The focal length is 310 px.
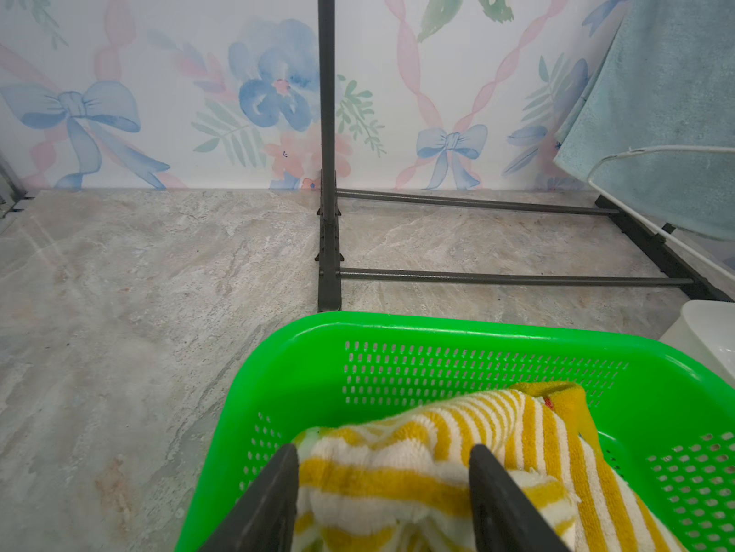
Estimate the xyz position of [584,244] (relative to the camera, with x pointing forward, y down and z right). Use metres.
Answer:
(0.519, -0.052, 0.384)

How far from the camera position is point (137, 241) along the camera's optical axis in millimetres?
414

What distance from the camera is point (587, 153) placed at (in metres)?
0.498

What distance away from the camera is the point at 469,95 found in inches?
21.00

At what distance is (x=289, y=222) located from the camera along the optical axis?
47.4 cm

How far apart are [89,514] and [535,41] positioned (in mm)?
750

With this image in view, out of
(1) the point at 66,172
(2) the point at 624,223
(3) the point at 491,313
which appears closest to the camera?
(3) the point at 491,313

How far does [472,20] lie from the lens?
1.523ft

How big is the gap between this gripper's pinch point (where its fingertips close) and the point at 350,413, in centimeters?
18.6

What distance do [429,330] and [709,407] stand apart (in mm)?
231

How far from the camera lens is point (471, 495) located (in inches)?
3.54

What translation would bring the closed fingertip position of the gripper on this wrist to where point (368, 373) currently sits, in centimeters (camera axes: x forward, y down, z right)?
(15.7, 2.3, -0.6)

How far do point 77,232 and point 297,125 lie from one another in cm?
32.1

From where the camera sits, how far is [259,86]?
46.9 centimetres

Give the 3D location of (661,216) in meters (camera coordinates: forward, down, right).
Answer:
(0.425, -0.082, 0.435)

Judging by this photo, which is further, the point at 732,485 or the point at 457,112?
the point at 457,112

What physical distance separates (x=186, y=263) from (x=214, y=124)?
220mm

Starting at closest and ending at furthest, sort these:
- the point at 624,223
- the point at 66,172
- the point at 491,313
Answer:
the point at 491,313
the point at 66,172
the point at 624,223

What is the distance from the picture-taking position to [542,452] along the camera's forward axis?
0.612 feet

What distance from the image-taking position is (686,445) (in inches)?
9.15

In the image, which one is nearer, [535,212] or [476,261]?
[476,261]

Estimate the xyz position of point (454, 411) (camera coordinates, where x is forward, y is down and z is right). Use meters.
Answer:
(0.159, 0.067, 0.046)

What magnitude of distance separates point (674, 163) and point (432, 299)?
38.2 centimetres

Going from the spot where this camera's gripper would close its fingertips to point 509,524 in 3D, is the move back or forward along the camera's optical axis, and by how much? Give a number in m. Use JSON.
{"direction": "back", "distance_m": 0.033}

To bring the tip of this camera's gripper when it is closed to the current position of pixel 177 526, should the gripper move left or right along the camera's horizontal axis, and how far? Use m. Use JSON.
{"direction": "left", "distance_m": 0.137}

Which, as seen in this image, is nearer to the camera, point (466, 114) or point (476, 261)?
point (476, 261)

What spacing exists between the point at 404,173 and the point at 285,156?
21.9 centimetres
